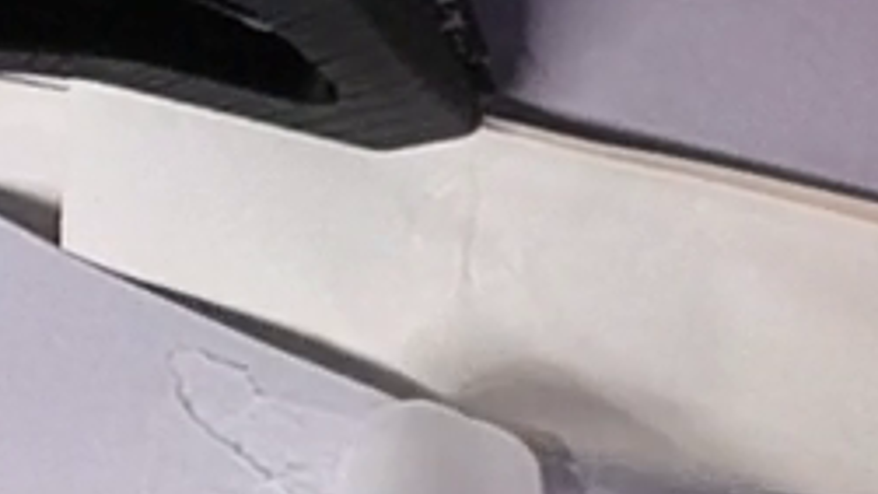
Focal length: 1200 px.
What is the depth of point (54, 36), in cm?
10.1
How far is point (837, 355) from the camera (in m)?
0.114
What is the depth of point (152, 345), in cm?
14.3
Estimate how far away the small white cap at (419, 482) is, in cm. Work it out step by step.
Physical size ~ 2.0 cm
Opposite edges: (338, 481), (541, 484)
Size in the image = sqrt((541 - 338)**2 + (484 - 481)**2) = 203 px
Depth = focal length * physical size / size in the image = 1200 * 2.0 / 203 = 11.8 cm
